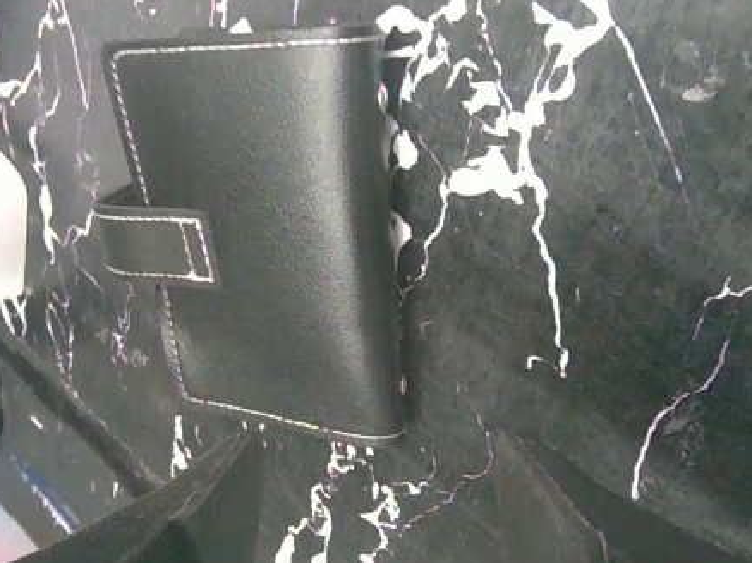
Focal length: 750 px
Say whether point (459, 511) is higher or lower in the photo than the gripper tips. Lower
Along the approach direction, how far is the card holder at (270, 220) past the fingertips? 5.9 centimeters
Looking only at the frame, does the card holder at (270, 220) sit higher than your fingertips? Yes
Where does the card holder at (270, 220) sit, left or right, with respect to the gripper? Left
